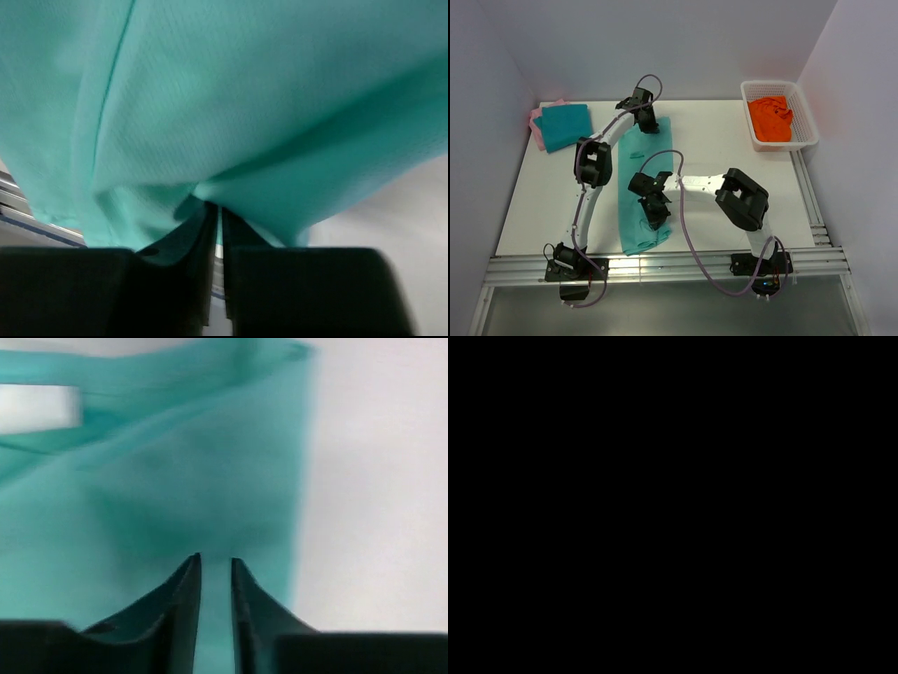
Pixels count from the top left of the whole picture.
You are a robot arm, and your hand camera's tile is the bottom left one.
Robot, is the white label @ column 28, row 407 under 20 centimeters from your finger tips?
Yep

